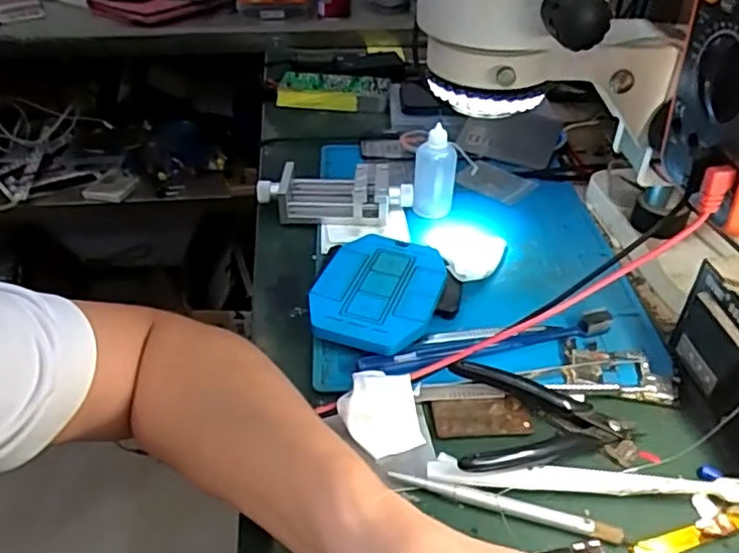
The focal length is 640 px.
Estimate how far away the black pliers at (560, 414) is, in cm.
38.3
